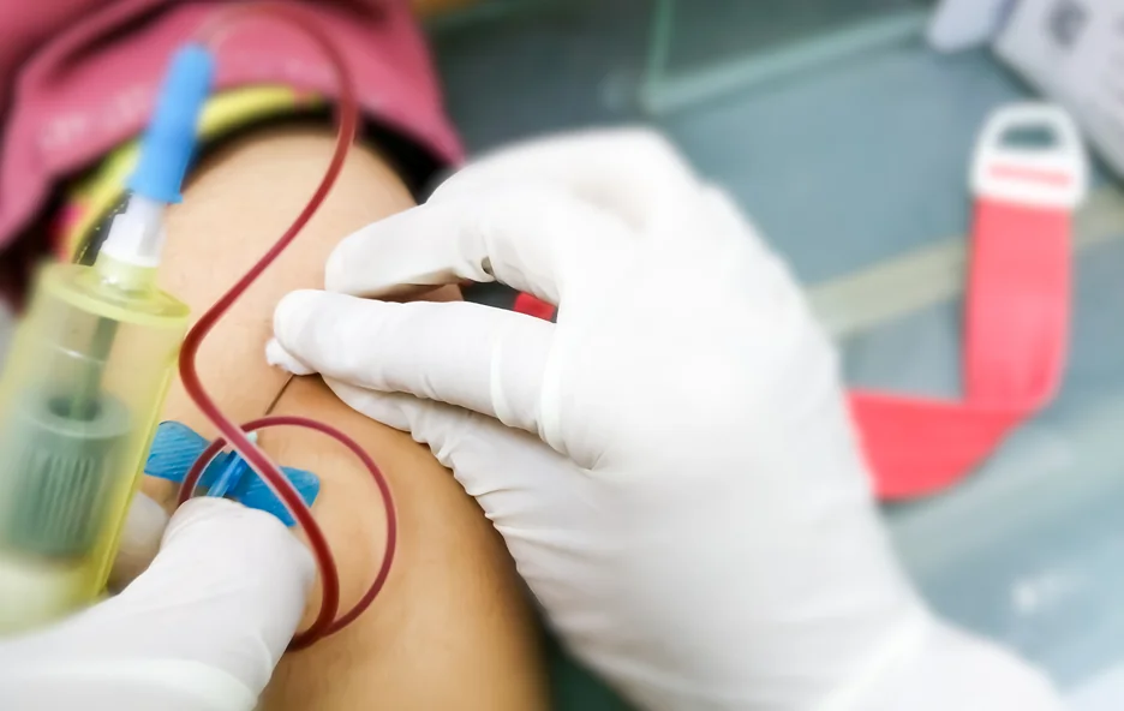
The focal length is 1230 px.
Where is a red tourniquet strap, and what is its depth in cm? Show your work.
Position in the image: (991, 310)
Opposite edges: (890, 497), (1072, 123)
Apparent span = sqrt((1072 - 890)^2 + (497 - 123)^2) = 416 px
Physical span: about 11.2 cm
Depth = focal length * physical span / apparent span = 1230 * 11.2 / 416 = 33.1 cm
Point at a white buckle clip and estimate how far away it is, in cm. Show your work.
Position in the image: (1030, 163)
Opposite edges: (976, 145), (1088, 173)
Apparent span = sqrt((1088 - 976)^2 + (173 - 145)^2) = 115 px
Physical span: about 3.3 cm
Depth = focal length * physical span / apparent span = 1230 * 3.3 / 115 = 35.3 cm
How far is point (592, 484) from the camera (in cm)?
19.2
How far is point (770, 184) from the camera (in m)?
0.36
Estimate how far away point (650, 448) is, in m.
0.18
